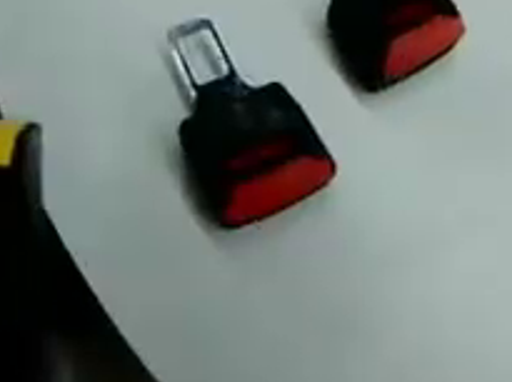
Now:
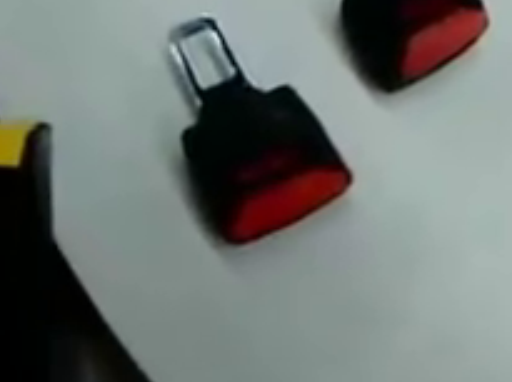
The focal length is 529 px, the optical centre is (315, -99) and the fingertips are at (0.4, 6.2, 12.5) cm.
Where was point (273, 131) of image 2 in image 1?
[263, 123]
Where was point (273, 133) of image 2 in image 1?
[263, 126]
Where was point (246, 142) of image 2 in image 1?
[239, 134]
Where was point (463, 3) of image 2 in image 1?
[440, 11]
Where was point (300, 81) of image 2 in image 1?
[289, 79]
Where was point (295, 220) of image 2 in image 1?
[285, 208]
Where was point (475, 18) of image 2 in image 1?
[452, 25]
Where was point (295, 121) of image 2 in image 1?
[285, 115]
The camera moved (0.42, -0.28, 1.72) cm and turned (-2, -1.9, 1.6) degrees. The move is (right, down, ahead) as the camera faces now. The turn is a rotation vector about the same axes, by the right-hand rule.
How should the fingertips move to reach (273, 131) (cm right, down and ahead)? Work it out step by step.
Match in image 1: (263, 123)
Lens distortion: large, but it has little effect on this depth
Corrected for the turn = (263, 123) rotated by (2, 1.9, -1.6) degrees = (287, 102)
Disparity in y = 102 - 131 = -29 px
Pixels from centre = 102 - (-99) = 201 px
Depth = (focal length · move down - pixels from centre · move ahead) / disparity = (529 · (-0.28) - 201 · 1.72) / (-29) = (-148.12 - 345.72) / (-29) = -493.84 / (-29) = 17.0 cm
Right of the camera ≈ -1.5 cm
Down from the camera ≈ 7.9 cm
Offset = (right, down, depth) - fingertips = (-1.5, 7.9, 17.0) - (0.4, 6.2, 12.5) = (-1.9, 1.7, 4.5) cm
If I closed now, would that point be between the fingertips? no
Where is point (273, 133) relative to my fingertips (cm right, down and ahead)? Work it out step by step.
Match in image 1: (263, 126)
Lens distortion: large, but it has little effect on this depth
Corrected for the turn = (263, 126) rotated by (2, 1.9, -1.6) degrees = (287, 105)
Disparity in y = 105 - 133 = -28 px
Pixels from centre = 105 - (-99) = 204 px
Depth = (focal length · move down - pixels from centre · move ahead) / disparity = (529 · (-0.28) - 204 · 1.72) / (-28) = (-148.12 - 350.88) / (-28) = -499 / (-28) = 17.8 cm
Right of the camera ≈ -1.5 cm
Down from the camera ≈ 8.4 cm
Offset = (right, down, depth) - fingertips = (-1.5, 8.4, 17.8) - (0.4, 6.2, 12.5) = (-1.9, 2.2, 5.3) cm
If I closed now, would that point be between the fingertips? no
